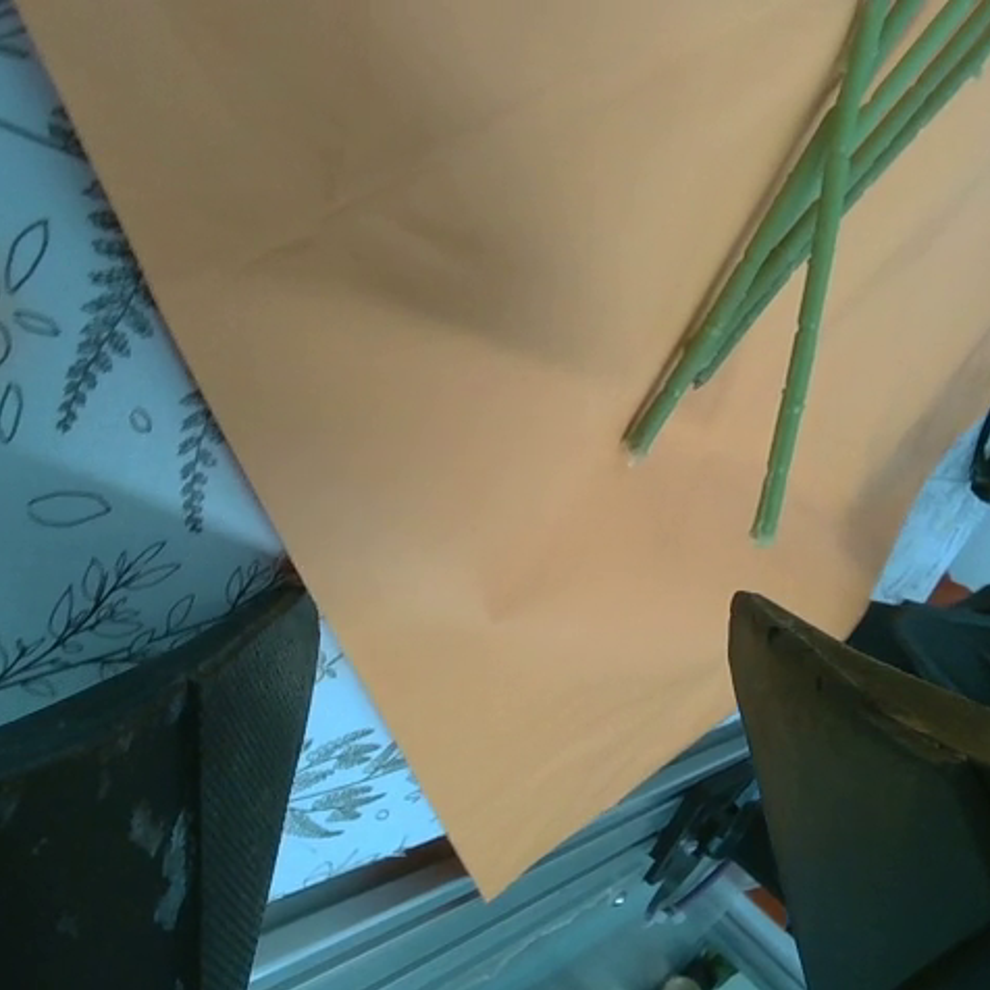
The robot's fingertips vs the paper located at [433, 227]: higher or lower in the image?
lower
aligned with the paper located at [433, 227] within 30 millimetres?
no
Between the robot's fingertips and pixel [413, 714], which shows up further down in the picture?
pixel [413, 714]
